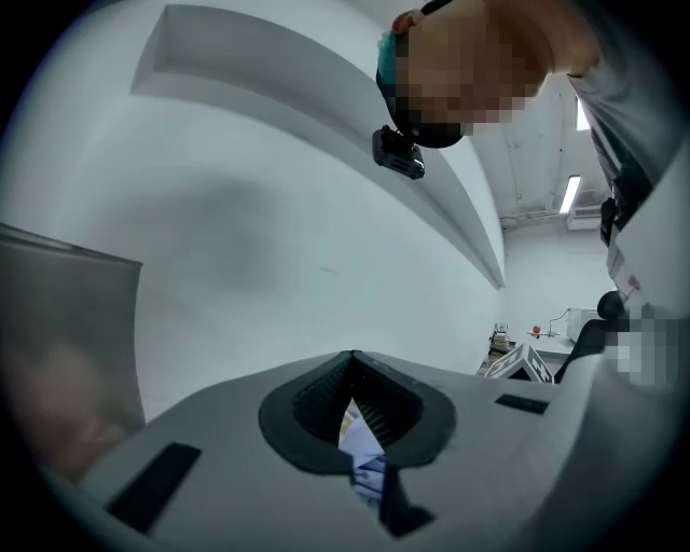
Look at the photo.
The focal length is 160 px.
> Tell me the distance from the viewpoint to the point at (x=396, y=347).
48.8 cm
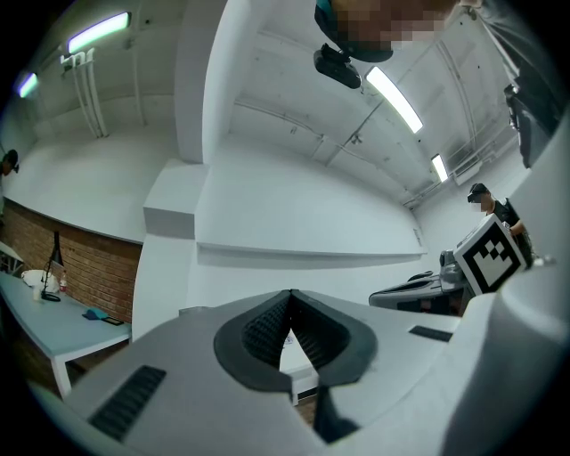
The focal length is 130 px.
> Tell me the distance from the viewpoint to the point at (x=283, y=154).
180.3 cm
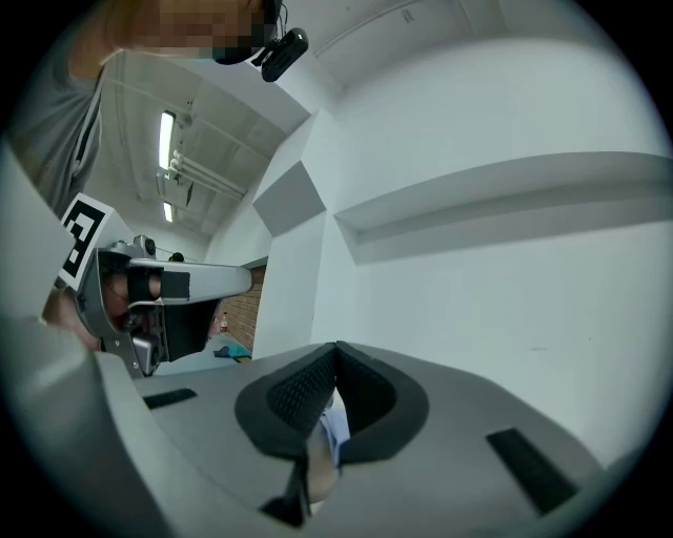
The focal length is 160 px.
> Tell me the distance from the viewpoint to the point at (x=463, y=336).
33.3 cm
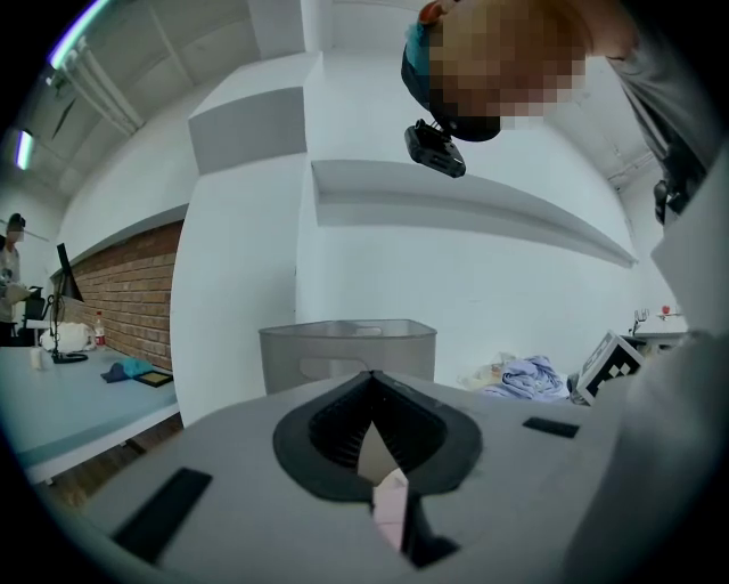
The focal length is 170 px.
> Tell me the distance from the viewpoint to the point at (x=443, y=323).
56.7 cm
